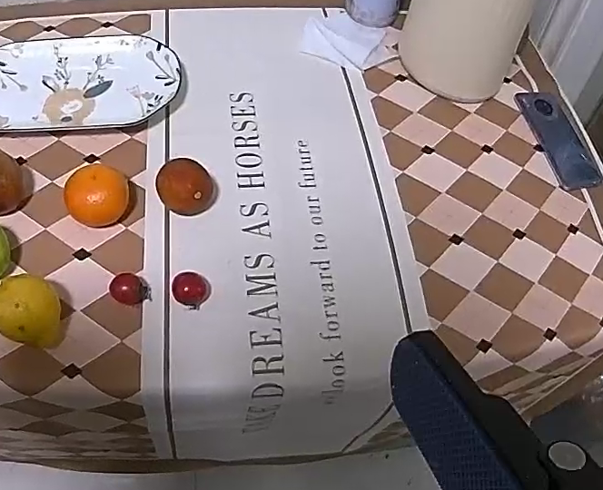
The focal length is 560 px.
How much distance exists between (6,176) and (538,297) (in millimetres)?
571

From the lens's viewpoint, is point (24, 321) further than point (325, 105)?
No

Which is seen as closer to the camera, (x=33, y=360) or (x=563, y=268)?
(x=33, y=360)

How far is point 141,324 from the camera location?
0.498 meters

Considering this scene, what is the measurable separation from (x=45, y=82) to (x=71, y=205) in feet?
0.694

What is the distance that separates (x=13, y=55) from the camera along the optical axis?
0.623 m

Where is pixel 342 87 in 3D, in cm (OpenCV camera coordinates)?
(5.7, -19.5, 69.2)

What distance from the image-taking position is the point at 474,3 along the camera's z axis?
58.5cm

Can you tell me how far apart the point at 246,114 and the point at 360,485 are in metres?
0.923

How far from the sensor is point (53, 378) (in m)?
0.455

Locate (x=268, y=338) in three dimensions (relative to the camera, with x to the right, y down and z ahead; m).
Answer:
(-0.028, 0.086, 0.512)

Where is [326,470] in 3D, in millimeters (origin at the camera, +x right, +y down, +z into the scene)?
(78, 510, 1212)

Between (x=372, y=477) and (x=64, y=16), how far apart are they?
112.9 cm

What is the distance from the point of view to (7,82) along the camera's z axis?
612mm

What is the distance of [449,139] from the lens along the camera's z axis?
67.2cm

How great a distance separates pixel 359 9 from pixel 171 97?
319 millimetres

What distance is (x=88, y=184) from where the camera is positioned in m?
0.513

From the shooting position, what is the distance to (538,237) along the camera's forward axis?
616 millimetres

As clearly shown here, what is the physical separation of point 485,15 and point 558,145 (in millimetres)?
206

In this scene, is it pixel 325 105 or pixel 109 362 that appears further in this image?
pixel 325 105

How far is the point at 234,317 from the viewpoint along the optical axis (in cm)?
51.8

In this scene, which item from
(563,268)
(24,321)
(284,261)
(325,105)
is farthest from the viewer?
(325,105)

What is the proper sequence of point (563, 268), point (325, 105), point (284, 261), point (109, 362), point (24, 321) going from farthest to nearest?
1. point (325, 105)
2. point (563, 268)
3. point (284, 261)
4. point (109, 362)
5. point (24, 321)
